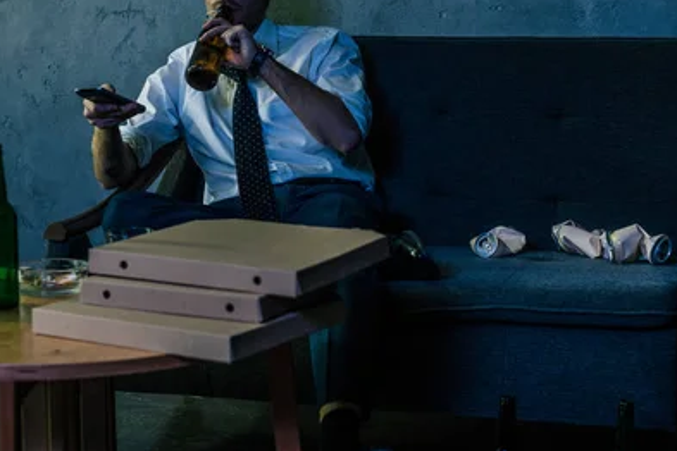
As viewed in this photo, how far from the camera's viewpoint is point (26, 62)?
347cm

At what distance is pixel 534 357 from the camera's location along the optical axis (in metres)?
2.38

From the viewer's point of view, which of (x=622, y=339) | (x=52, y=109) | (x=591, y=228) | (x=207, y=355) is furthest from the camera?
(x=52, y=109)

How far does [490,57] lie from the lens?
2862 mm

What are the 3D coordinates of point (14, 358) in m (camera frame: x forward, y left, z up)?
(1.56, 0.39, -0.16)

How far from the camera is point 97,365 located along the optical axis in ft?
5.12

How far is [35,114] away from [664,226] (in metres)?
1.74

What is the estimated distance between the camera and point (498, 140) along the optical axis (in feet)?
9.32

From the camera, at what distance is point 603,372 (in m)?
2.35

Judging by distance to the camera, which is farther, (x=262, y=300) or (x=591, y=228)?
(x=591, y=228)

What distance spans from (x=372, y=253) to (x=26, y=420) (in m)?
0.54

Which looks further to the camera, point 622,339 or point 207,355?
point 622,339

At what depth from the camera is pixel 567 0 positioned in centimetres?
310

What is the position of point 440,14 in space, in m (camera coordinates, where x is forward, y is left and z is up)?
(3.17, -0.26, 0.53)

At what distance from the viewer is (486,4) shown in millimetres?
3147

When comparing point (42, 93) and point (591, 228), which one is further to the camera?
point (42, 93)

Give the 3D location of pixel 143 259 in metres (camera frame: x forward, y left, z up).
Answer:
(1.71, 0.26, -0.04)

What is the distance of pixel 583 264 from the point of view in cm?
254

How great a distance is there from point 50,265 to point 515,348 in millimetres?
884

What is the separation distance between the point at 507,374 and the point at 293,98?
74cm

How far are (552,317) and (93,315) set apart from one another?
100 cm

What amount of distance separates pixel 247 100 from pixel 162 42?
688mm

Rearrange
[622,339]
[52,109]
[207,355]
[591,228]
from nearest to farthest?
[207,355] → [622,339] → [591,228] → [52,109]
